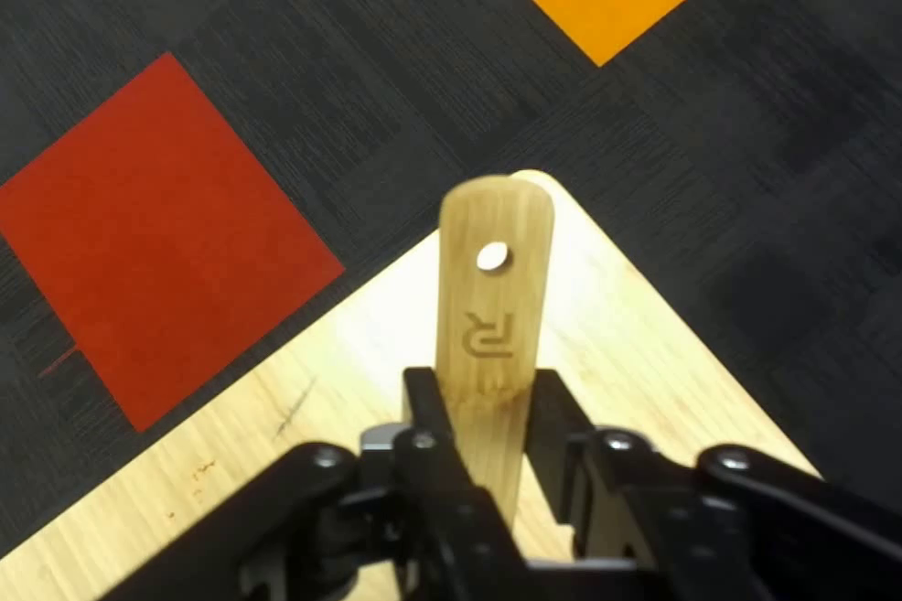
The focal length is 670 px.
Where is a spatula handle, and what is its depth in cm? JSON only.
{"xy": [491, 297], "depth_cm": 15.5}
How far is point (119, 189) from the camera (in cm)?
138.8
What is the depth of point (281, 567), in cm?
10.1
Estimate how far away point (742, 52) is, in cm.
124.7
